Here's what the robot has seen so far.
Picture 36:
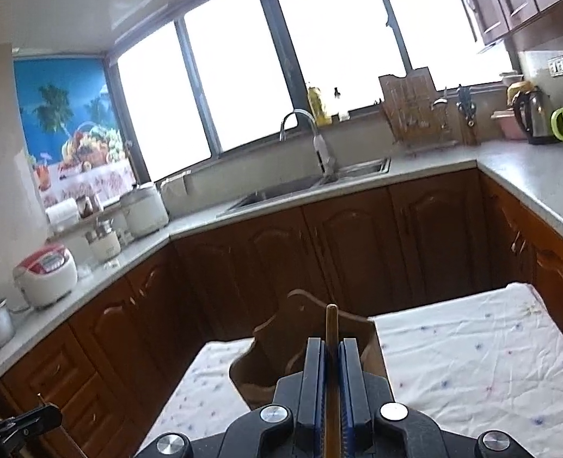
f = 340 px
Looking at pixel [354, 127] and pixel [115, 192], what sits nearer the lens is pixel [354, 127].
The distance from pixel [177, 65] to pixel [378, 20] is 1.35 meters.
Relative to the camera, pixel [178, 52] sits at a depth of 2.06 meters.
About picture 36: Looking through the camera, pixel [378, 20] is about 1.62 meters away.
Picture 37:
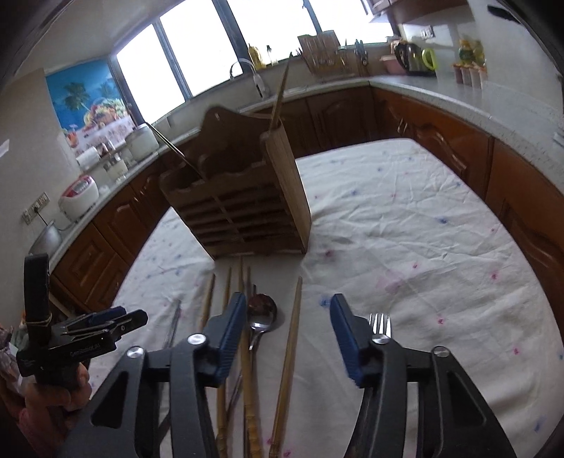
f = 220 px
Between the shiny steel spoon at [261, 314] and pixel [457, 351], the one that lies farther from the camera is the shiny steel spoon at [261, 314].
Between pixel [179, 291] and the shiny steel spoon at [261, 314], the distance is 0.15 meters.
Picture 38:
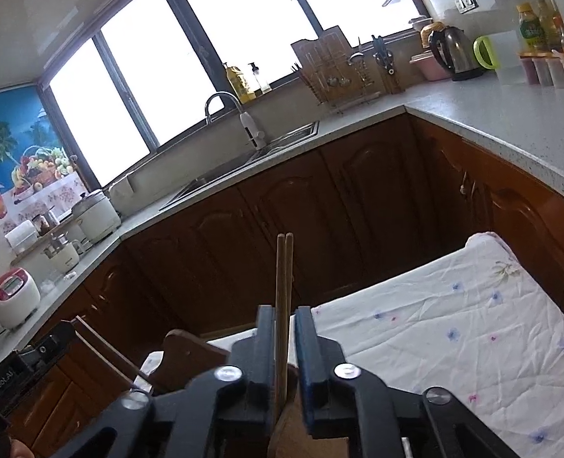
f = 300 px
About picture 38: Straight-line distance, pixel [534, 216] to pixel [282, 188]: 0.91 meters.
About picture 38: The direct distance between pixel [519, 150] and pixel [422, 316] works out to 0.28 meters.
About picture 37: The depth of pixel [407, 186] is 0.28 meters.
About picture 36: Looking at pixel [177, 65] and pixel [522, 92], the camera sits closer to pixel [522, 92].
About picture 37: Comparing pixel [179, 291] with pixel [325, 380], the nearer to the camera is pixel [325, 380].
